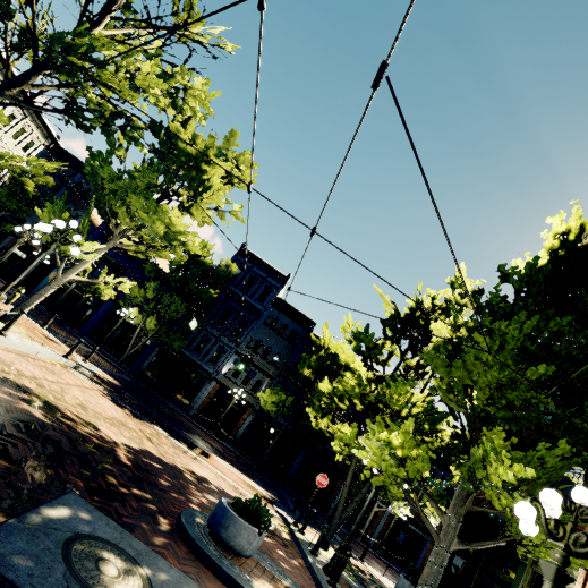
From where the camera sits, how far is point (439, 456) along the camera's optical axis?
40.9 ft

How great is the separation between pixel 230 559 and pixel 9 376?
577 cm

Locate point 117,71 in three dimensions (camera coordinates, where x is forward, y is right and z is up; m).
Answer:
(8.04, -3.77, 4.68)

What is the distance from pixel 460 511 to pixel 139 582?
6.23 meters

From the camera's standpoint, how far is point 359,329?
15209mm

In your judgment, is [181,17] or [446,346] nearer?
[446,346]

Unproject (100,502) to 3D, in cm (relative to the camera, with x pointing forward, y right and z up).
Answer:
(481, -269, -292)

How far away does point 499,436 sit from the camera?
6597mm

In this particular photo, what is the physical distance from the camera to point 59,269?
11.7 meters

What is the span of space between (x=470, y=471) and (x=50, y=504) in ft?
22.3

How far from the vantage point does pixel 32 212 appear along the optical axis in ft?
89.0

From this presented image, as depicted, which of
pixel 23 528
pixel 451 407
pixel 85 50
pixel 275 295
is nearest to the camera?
pixel 23 528

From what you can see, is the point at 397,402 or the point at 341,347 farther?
the point at 341,347

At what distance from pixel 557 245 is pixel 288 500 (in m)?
17.9

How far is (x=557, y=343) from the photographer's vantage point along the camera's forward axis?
23.9ft

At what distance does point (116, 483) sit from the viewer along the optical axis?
19.0 feet

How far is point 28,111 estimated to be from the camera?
33653mm

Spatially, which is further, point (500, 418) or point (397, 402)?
point (397, 402)

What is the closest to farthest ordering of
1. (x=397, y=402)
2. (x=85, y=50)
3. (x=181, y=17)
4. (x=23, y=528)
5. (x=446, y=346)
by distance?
(x=23, y=528) < (x=85, y=50) < (x=446, y=346) < (x=181, y=17) < (x=397, y=402)

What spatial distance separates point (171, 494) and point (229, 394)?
22.3 m

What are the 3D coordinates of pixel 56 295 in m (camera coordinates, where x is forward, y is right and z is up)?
(29.30, -19.33, -0.24)

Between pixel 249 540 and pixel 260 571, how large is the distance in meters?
0.75

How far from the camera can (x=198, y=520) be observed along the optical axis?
20.6 feet
